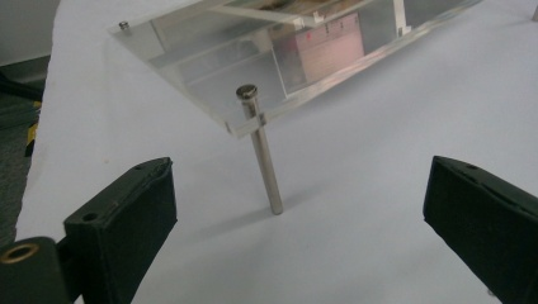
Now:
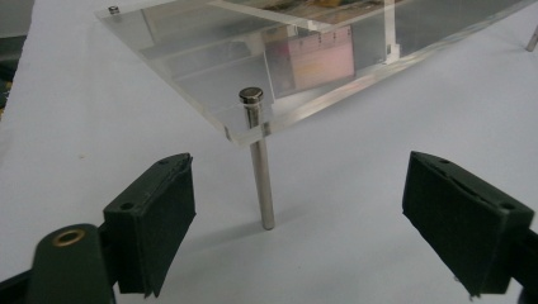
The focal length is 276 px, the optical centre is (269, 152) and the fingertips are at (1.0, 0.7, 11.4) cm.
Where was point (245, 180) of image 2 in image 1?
[252, 171]
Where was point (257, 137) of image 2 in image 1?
[254, 127]
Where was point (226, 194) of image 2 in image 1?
[235, 185]
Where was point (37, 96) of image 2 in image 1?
[64, 111]
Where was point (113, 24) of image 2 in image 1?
[124, 38]
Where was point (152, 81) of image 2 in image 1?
[164, 88]
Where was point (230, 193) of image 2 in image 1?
[238, 183]
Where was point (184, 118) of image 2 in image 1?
[195, 120]
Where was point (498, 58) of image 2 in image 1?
[501, 33]
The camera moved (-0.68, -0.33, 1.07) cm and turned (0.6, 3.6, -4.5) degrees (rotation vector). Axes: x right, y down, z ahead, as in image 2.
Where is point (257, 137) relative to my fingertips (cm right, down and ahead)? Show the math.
Same point in image 1: (254, 127)
Lens distortion: small
With the camera's turn undone = (254, 127) rotated by (-0.6, -3.6, 4.5) degrees = (238, 128)
Shift in x = 238 - 257 = -19 px
Pixels from centre = 238 - 269 = -31 px
Depth = (focal length * move right - pixels from centre * move ahead) / shift = (276 * (-0.68) - (-31) * 1.07) / (-19) = (-187.68 - (-33.17)) / (-19) = -154.51 / (-19) = 8.1 cm
Right of the camera = (x - centre x) * depth / focal length = (257 - 269) * 8.1 / 276 = -0.4 cm
Down from the camera = (y - centre y) * depth / focal length = (137 - 152) * 8.1 / 276 = -0.4 cm
From the fingertips = (right, down, depth) - fingertips = (-0.4, -0.4, 8.1) - (1.0, 0.7, 11.4) = (-1.4, -1.1, -3.3) cm
Between the fingers? no
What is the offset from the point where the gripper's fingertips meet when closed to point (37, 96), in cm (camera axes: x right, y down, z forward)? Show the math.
Same point in image 1: (64, 111)
Lens distortion: small
With the camera's turn undone = (64, 111) rotated by (-0.6, -3.6, 4.5) degrees = (40, 95)
Shift in x = 40 - 37 = 3 px, too small to triangulate
Estimated depth ~ 18.4 cm
Right of the camera = (x - centre x) * depth / focal length = (37 - 269) * 18.4 / 276 = -15.5 cm
Down from the camera = (y - centre y) * depth / focal length = (96 - 152) * 18.4 / 276 = -3.7 cm
From the fingertips = (right, down, depth) - fingertips = (-15.5, -3.7, 18.4) - (1.0, 0.7, 11.4) = (-16.5, -4.4, 7.0) cm
Between the fingers? no
